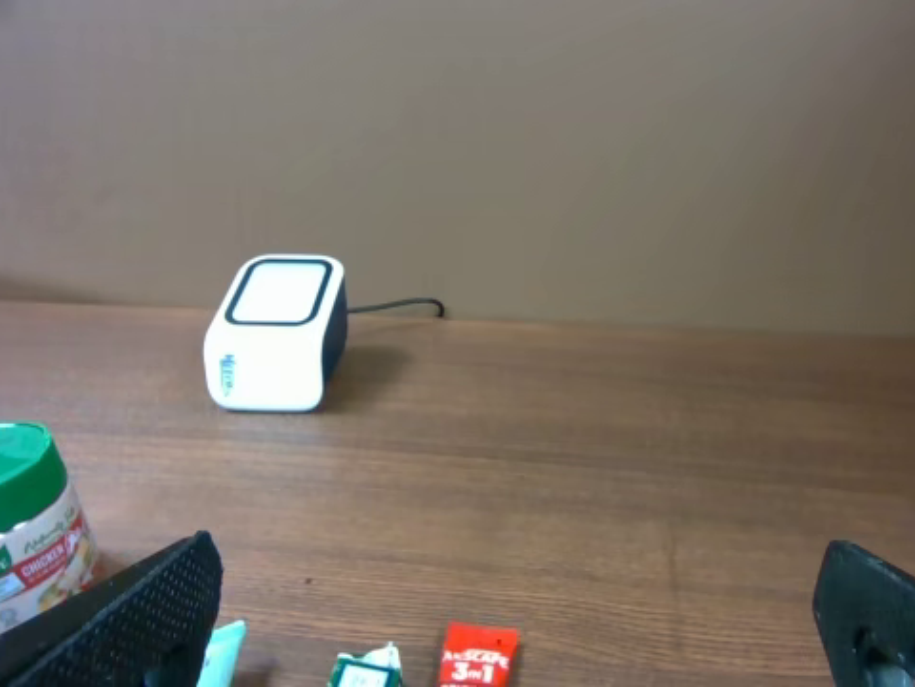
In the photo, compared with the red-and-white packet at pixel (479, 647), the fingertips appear higher.
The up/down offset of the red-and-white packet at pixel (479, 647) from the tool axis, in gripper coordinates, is 0.171 m down.
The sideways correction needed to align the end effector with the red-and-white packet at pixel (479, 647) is 0.019 m to the left.
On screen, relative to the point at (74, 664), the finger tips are higher.
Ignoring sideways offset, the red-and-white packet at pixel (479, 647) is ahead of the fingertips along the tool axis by 0.124 m.
